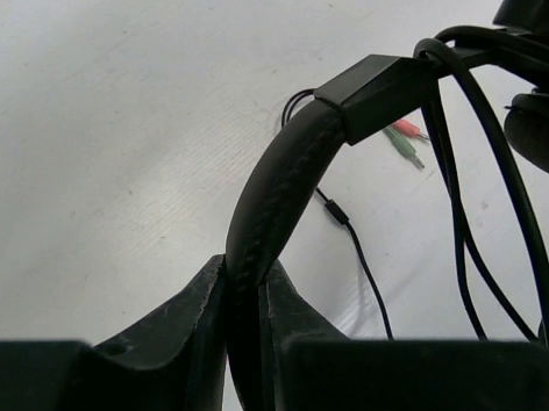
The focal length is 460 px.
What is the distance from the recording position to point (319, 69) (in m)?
0.363

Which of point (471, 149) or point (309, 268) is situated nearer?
point (309, 268)

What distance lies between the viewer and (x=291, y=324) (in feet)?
0.298

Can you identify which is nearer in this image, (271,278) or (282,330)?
(282,330)

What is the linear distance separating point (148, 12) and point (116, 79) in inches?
2.29

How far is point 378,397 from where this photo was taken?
0.108 feet

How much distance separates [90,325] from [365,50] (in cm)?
29.5

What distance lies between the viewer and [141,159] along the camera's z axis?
32.2 centimetres

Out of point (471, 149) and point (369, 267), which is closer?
point (369, 267)

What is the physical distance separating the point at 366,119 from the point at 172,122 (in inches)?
9.49

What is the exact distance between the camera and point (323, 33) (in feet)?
1.210

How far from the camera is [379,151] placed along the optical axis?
1.194ft

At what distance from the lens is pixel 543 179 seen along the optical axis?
0.393m

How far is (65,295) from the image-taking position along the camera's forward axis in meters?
0.298

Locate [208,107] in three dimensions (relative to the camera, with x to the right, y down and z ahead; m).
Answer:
(-0.049, -0.073, 0.339)

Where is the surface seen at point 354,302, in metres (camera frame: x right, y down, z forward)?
(0.059, 0.073, 0.341)

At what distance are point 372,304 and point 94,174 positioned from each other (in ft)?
0.731
